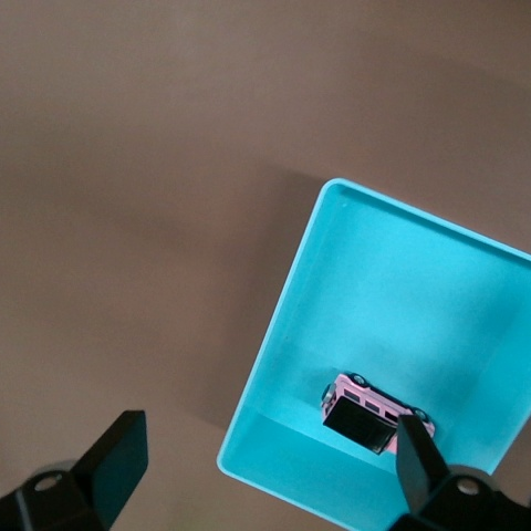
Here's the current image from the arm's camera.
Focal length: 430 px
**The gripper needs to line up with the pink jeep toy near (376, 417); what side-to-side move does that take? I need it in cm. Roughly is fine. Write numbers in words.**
nine centimetres to the right

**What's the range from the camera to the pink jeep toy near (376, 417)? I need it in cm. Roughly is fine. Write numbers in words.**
forty-five centimetres

